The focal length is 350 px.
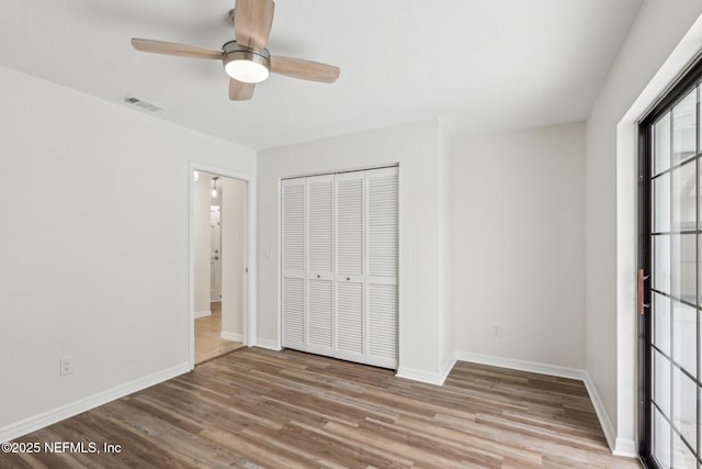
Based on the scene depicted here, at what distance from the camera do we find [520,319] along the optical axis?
11.7ft

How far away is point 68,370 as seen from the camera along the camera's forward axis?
8.55ft

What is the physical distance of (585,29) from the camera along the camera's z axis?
186 cm

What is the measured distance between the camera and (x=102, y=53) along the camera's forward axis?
212cm

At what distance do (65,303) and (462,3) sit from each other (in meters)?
3.22

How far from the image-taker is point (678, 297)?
1.70m

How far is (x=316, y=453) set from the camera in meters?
2.17

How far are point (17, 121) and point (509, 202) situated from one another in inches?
161

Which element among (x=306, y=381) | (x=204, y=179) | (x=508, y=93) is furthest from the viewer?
(x=204, y=179)

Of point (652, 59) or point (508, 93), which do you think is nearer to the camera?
point (652, 59)

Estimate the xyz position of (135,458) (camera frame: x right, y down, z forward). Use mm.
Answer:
(-1292, 1342, 2115)

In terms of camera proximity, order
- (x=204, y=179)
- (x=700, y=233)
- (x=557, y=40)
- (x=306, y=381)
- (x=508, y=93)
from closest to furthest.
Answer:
(x=700, y=233)
(x=557, y=40)
(x=508, y=93)
(x=306, y=381)
(x=204, y=179)

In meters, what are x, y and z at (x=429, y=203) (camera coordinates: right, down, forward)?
(0.72, -0.28, 3.25)

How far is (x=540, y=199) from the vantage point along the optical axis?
11.4ft

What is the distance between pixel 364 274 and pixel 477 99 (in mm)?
1915

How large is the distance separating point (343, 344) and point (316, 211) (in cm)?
148

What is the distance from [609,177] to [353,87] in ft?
6.08

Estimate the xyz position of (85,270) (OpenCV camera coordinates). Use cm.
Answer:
(-205, 28, 272)

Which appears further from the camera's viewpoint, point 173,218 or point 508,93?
point 173,218

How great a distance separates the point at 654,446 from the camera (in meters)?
1.99

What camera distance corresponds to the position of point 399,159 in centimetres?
340

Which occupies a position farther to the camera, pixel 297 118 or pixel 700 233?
pixel 297 118

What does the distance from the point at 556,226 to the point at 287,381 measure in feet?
9.66
